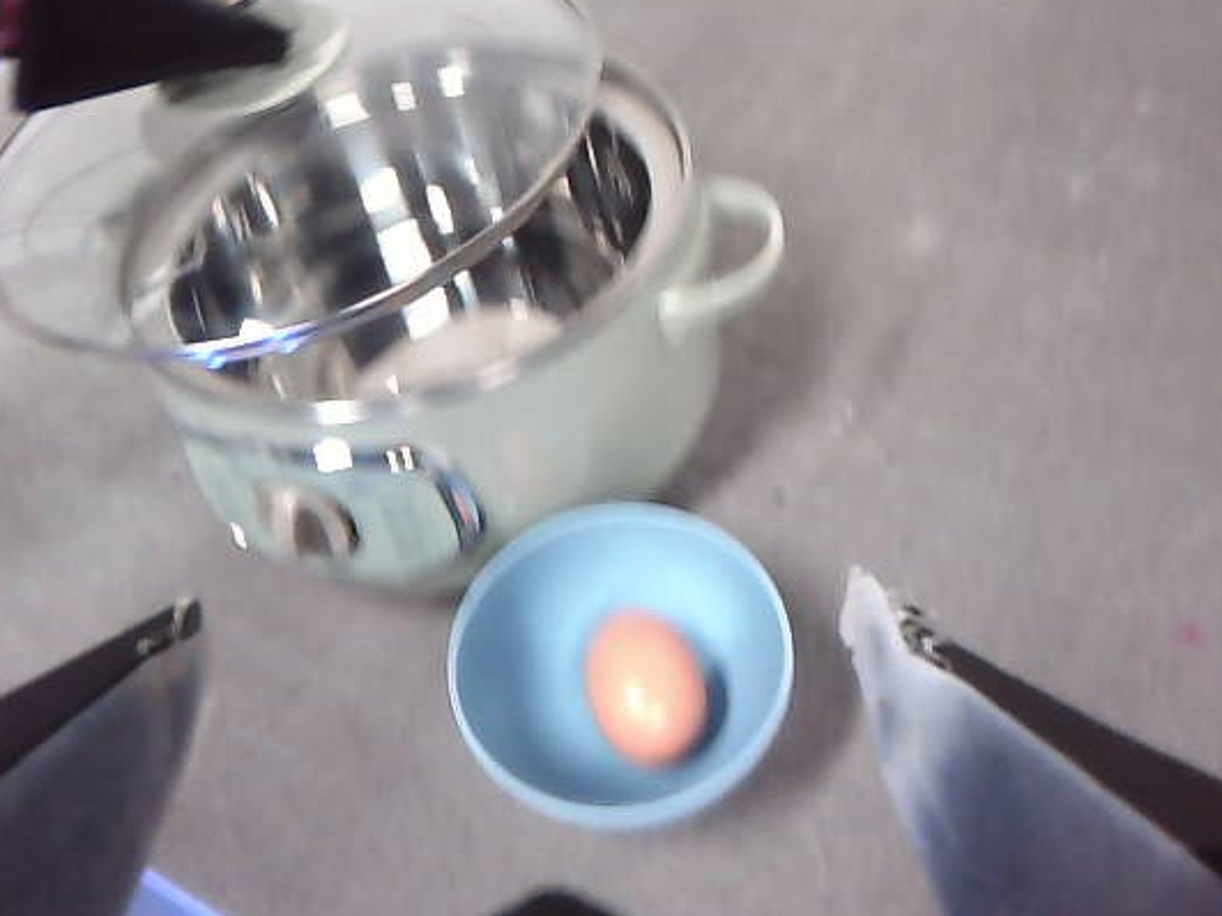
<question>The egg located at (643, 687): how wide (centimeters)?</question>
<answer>about 4.3cm</answer>
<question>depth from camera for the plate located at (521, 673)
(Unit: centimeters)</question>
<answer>about 39.6cm</answer>
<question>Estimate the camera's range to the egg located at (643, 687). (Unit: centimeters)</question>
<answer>about 36.8cm</answer>
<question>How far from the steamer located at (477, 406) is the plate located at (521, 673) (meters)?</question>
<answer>about 0.111m</answer>
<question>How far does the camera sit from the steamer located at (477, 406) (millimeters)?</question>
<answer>about 354mm</answer>
